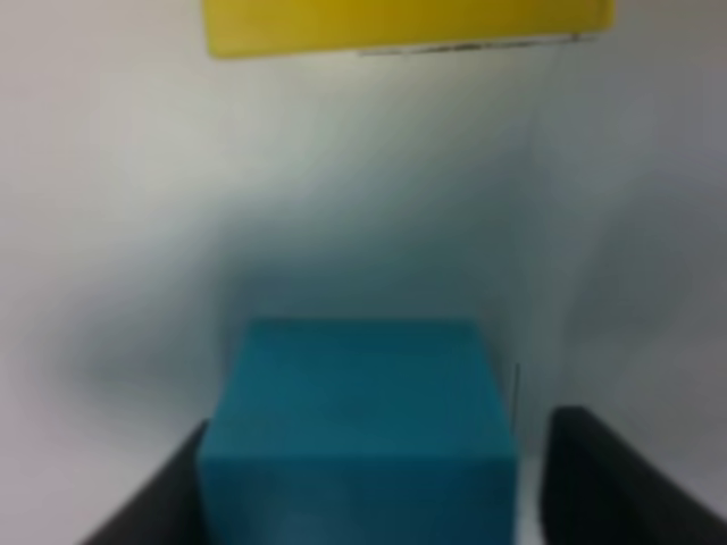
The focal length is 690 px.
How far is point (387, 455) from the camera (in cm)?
9.3
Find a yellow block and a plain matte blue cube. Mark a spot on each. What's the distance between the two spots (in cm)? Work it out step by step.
Yellow block: pixel (243, 27), depth ≈ 10.1 cm
Plain matte blue cube: pixel (369, 460), depth ≈ 9.3 cm
Offset across the image ≈ 6.3 cm
Depth offset = 10.1 − 9.3 = 0.8 cm
Total distance = √(offset across the image² + depth offset²) = √(6.3² + 0.8²) = 6.4 cm
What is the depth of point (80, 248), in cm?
12.1
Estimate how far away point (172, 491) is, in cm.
10.5
